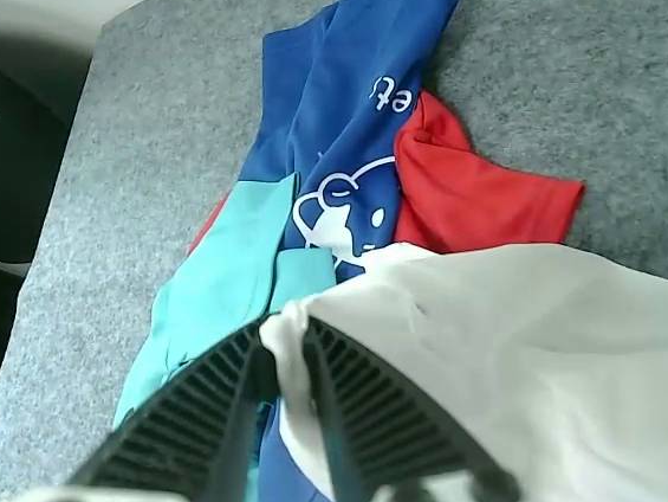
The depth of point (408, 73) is 305 mm.
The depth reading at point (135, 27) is 536 mm.
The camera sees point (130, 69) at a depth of 512 mm.
